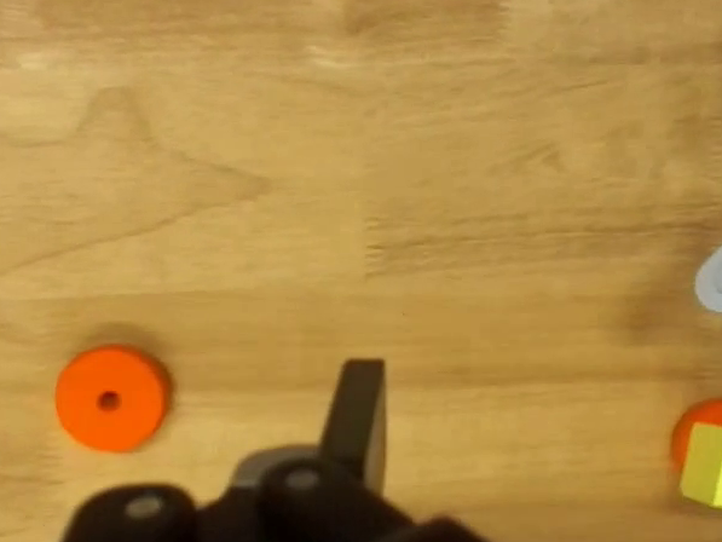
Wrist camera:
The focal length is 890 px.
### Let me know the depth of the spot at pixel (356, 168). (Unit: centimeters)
31.9 centimeters

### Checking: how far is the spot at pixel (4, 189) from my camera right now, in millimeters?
314 millimeters

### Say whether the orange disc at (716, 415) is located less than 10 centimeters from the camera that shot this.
No

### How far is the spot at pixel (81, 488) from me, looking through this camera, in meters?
0.326 meters

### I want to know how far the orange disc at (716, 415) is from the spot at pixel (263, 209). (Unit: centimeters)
18.6 centimeters

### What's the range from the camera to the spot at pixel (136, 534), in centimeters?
10.4 centimeters

